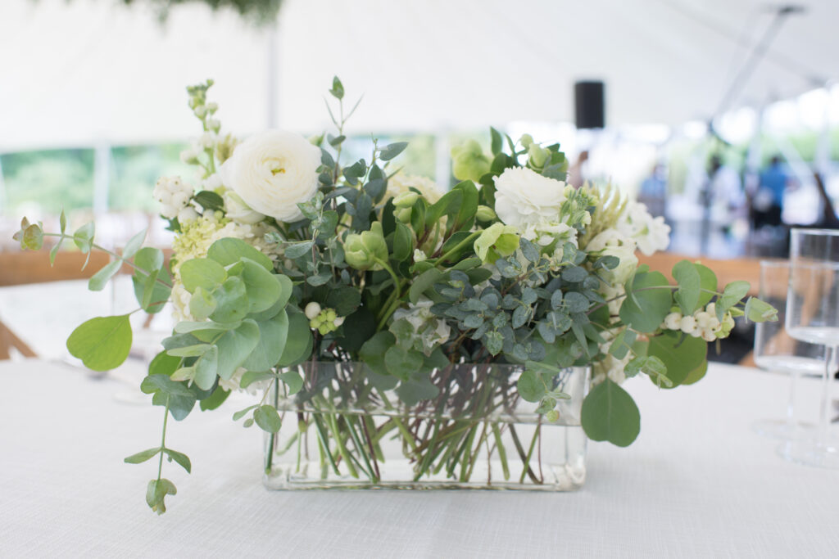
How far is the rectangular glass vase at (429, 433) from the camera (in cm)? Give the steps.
Edge pixels: (266, 435), (585, 437)
Physical span: about 27.2 cm
Span in pixels = sqrt((585 - 266)^2 + (437 - 435)^2) = 319 px
Focal length: about 640 px
Distance = focal length * physical span / span in pixels = 640 * 27.2 / 319 = 54.6 cm
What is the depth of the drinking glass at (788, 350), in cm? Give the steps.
Edge pixels: (786, 261), (786, 438)
Physical span: about 22.0 cm
Span in pixels = 438 - 261 = 177 px
Distance = focal length * physical span / span in pixels = 640 * 22.0 / 177 = 79.5 cm
